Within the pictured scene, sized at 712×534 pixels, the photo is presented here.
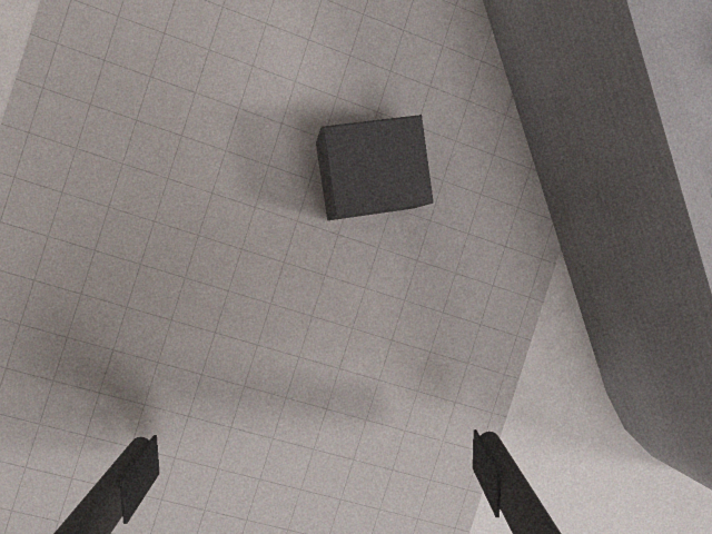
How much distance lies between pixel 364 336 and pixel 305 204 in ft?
0.179

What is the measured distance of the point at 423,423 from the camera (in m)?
0.191

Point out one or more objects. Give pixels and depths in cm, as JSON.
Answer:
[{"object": "block", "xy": [374, 167], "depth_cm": 15.7}]

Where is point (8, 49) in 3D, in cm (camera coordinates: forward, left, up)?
(16.3, 11.8, 7.4)

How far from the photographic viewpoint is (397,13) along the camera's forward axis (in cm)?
18.2

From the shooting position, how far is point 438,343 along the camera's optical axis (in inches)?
7.49

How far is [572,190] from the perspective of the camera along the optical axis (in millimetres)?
176

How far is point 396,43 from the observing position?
0.599 ft

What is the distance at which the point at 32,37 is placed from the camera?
0.537 ft

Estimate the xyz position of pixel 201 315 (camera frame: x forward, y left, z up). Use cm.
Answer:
(17.6, 5.6, -1.8)

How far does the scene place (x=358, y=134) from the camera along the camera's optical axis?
0.156m

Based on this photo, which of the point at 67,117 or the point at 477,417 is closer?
the point at 67,117

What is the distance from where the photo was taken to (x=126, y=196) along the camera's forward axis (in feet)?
0.559

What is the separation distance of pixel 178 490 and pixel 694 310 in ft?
0.588

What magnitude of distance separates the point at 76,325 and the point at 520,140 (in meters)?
0.178

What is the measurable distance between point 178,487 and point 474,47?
19.8 cm
